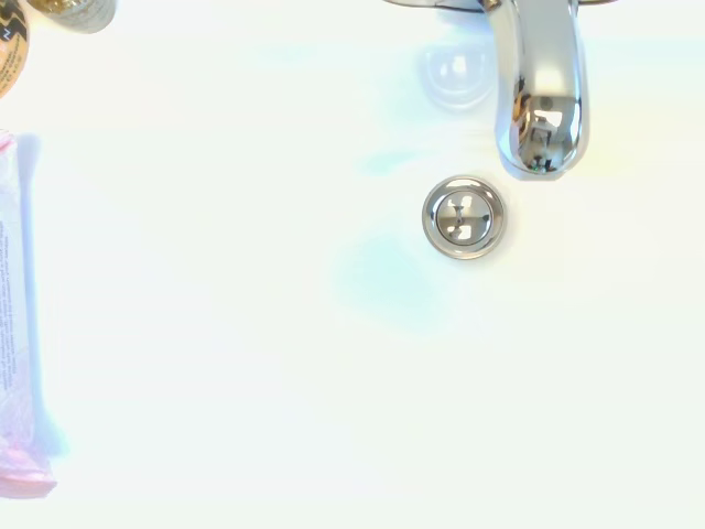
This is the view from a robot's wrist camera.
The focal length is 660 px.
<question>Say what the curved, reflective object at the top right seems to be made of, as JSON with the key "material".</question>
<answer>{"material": "metal"}</answer>
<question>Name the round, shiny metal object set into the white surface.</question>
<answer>It looks like a sink drain with a stopper.</answer>
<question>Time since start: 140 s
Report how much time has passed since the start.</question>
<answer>140 seconds have passed since the start.</answer>
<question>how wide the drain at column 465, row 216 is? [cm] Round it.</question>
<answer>6 centimeters</answer>
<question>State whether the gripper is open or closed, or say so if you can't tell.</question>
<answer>I can't tell whether the gripper is open or closed, because no fingers or jaws are clearly visible.</answer>
